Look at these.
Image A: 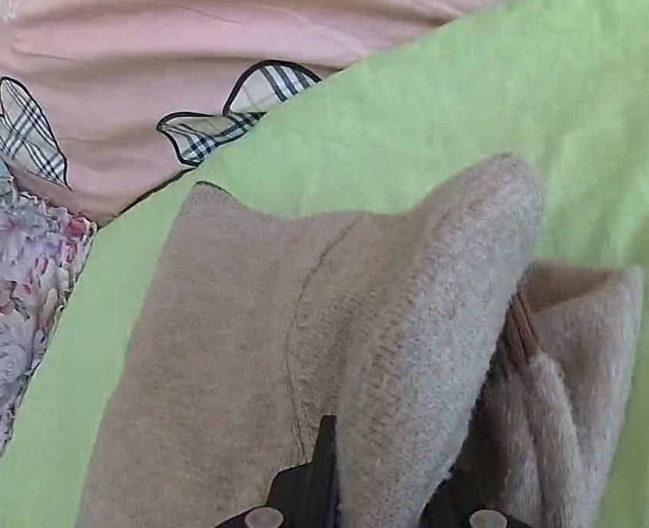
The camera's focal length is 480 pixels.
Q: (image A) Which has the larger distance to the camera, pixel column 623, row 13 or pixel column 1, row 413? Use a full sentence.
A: Of pixel column 623, row 13 and pixel column 1, row 413, the more remote from the camera is pixel column 1, row 413.
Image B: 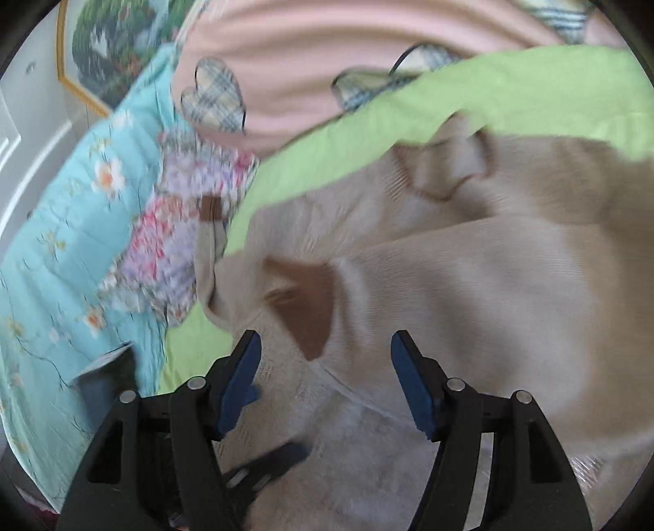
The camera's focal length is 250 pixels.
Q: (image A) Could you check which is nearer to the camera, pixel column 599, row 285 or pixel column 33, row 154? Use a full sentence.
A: Comparing pixel column 599, row 285 with pixel column 33, row 154, the nearer to the camera is pixel column 599, row 285.
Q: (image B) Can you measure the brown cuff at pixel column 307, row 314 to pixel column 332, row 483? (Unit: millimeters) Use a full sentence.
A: The actual distance between the brown cuff at pixel column 307, row 314 and pixel column 332, row 483 is close to 159 mm.
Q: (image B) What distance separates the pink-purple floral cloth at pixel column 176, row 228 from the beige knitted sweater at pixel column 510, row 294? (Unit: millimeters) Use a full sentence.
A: The segment joining the pink-purple floral cloth at pixel column 176, row 228 and the beige knitted sweater at pixel column 510, row 294 has a length of 571 mm.
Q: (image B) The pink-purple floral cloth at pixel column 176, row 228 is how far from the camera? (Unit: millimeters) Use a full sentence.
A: The range from the camera to the pink-purple floral cloth at pixel column 176, row 228 is 474 mm.
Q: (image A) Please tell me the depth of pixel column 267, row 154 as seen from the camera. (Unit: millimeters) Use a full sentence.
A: The camera sees pixel column 267, row 154 at a depth of 382 mm.
